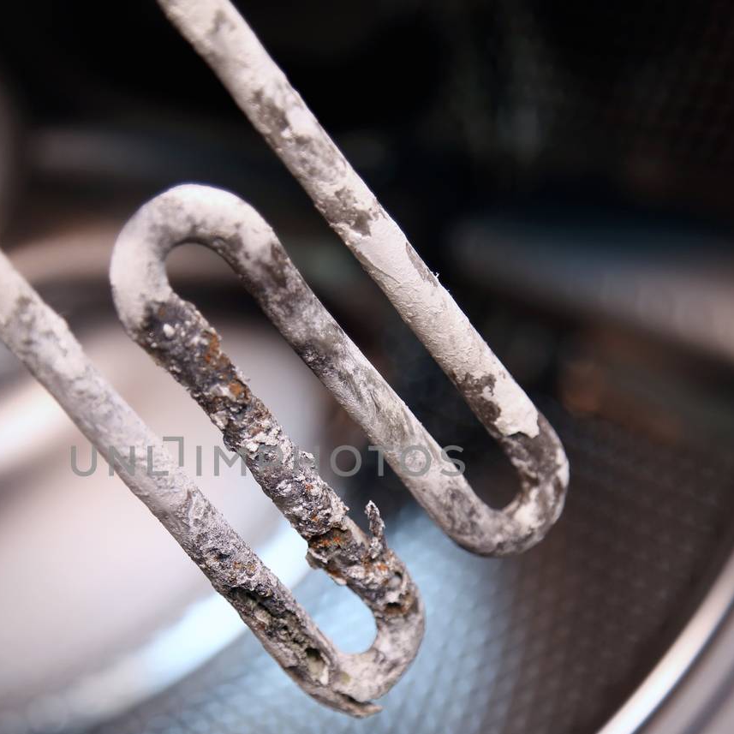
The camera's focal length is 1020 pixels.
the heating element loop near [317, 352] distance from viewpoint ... 13.2 centimeters
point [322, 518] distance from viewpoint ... 13.3 centimeters
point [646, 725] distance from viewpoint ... 18.3 centimeters
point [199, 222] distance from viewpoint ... 12.3 centimeters
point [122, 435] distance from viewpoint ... 12.6 centimeters
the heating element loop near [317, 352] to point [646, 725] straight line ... 10.1 centimeters
